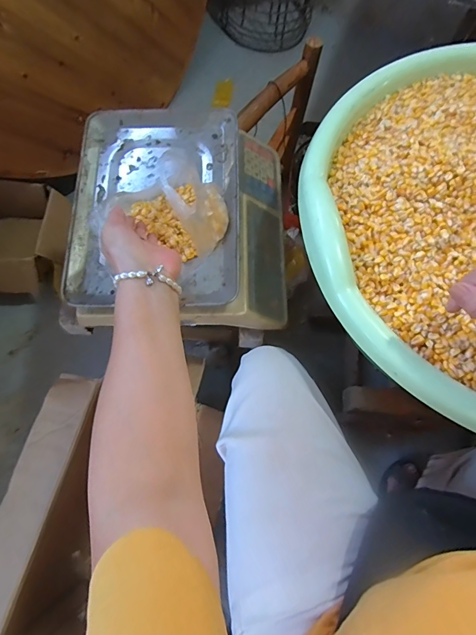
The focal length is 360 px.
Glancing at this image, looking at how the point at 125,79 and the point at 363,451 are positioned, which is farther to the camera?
the point at 125,79

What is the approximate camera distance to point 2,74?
0.759 metres

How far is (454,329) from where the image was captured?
0.391 meters

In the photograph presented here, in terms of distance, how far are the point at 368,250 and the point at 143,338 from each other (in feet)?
0.916

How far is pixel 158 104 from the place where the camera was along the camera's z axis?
3.902ft

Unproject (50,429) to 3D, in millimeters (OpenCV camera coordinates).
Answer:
(-297, 177, 577)

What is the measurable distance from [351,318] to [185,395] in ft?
0.643

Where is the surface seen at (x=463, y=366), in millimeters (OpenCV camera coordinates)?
(234, 51, 378)

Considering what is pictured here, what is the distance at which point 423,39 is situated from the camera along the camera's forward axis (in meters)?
1.318

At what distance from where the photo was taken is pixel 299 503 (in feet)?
1.254

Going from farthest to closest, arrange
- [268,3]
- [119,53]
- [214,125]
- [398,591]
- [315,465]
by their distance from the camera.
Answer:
1. [268,3]
2. [119,53]
3. [214,125]
4. [315,465]
5. [398,591]

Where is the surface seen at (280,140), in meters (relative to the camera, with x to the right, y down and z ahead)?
(0.102, -0.425, 0.876)

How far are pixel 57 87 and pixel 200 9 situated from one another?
0.655 metres

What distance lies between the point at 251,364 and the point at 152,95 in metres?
1.058

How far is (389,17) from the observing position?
1.340 metres

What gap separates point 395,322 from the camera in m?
0.396

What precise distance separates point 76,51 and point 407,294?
972 millimetres

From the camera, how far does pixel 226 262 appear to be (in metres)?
0.507

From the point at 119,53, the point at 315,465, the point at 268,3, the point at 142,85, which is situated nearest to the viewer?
the point at 315,465

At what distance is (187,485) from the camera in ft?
0.907

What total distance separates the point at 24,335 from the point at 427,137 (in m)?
0.984

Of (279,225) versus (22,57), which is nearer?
(279,225)

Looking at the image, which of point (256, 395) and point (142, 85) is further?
point (142, 85)
